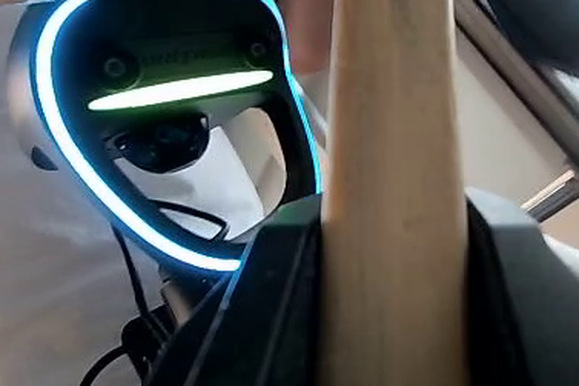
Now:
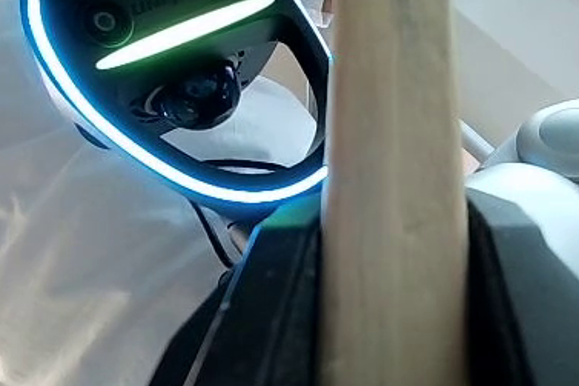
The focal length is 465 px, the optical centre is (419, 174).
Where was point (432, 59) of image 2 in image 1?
moved
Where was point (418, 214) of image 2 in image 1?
moved
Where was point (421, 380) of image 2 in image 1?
moved
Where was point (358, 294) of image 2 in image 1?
moved
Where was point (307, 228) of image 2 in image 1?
on the gripper
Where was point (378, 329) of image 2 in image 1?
moved
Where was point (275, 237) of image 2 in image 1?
on the gripper
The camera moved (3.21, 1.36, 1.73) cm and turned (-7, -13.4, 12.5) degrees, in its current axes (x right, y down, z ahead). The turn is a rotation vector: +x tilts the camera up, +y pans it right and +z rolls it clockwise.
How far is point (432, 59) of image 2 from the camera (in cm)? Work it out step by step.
In image 1: it moved, so can't triangulate
Estimated depth ≈ 8.1 cm
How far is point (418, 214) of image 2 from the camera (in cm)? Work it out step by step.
In image 1: it moved, so can't triangulate
Estimated depth ≈ 7.2 cm
